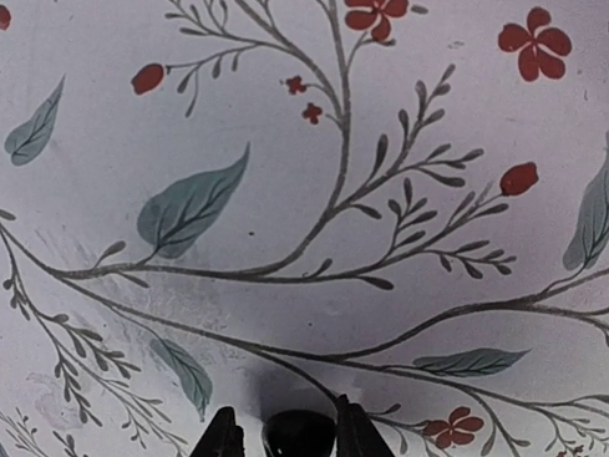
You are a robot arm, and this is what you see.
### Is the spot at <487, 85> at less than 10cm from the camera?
Yes.

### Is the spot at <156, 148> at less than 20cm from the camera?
Yes.

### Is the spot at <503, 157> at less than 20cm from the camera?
Yes.

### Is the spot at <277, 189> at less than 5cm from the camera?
No.

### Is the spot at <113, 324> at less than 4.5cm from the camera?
No.

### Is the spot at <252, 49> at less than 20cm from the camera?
Yes.

